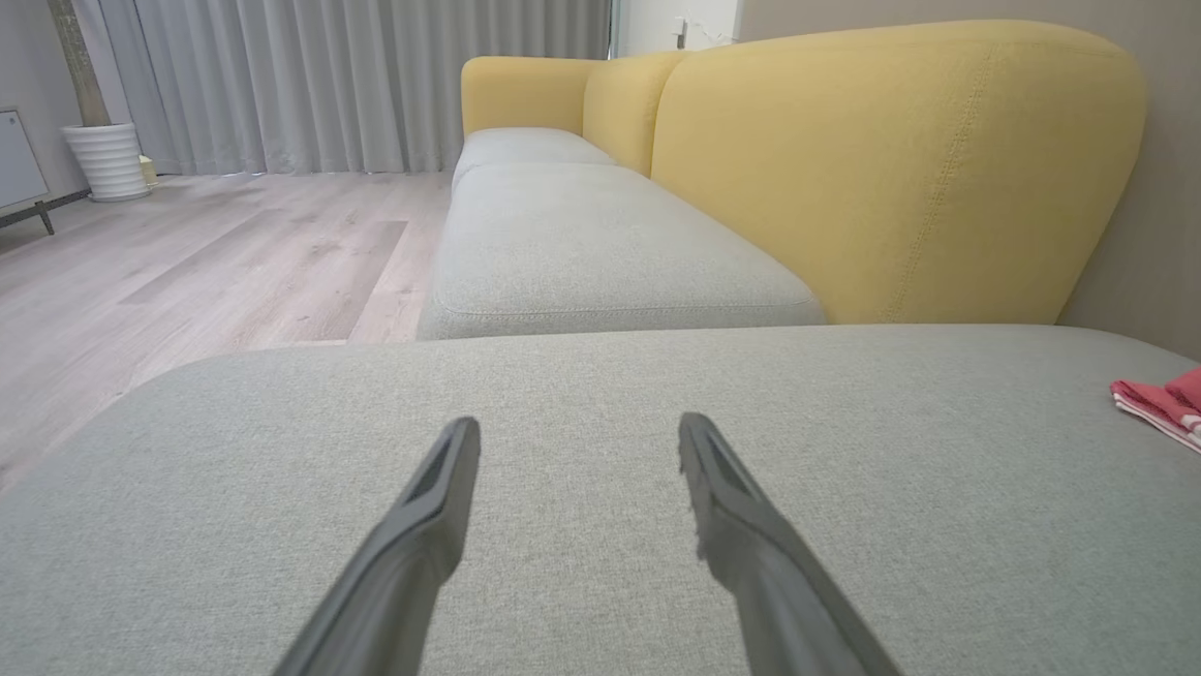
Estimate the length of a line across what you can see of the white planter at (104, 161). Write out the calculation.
Physical size ~ 30.2 cm
Edges: (83, 171), (140, 146)
Size in pixels = sqrt((140 - 83)**2 + (171 - 146)**2) = 62 px
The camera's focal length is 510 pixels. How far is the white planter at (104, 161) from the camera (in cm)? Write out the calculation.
Depth = focal length * physical size / size in pixels = 510 * 30.2 / 62 = 248.4 cm
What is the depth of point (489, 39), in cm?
319.6
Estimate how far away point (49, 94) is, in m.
2.324
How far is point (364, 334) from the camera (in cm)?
131.2
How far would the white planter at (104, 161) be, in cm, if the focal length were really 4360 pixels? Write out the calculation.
Depth = focal length * physical size / size in pixels = 4360 * 30.2 / 62 = 2123.7 cm
